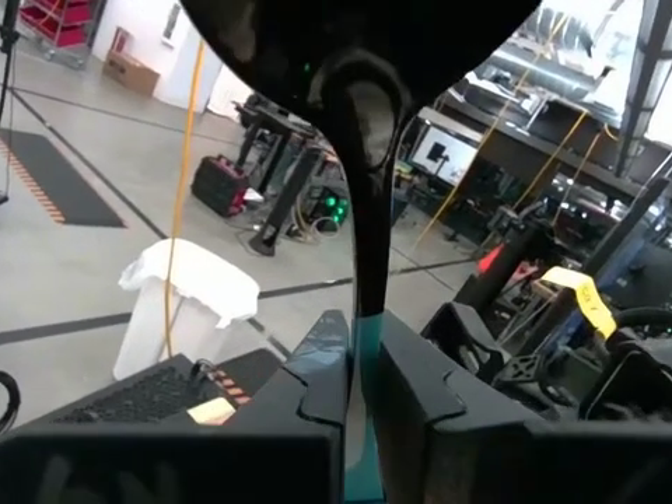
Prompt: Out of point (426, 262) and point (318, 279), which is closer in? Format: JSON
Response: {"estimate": "point (318, 279)"}

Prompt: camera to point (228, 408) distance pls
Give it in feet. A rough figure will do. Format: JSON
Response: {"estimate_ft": 3}

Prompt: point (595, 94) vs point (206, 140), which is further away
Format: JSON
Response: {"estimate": "point (206, 140)"}

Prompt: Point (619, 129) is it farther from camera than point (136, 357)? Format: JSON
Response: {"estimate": true}

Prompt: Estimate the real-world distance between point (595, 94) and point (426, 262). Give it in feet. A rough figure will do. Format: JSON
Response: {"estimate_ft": 8}

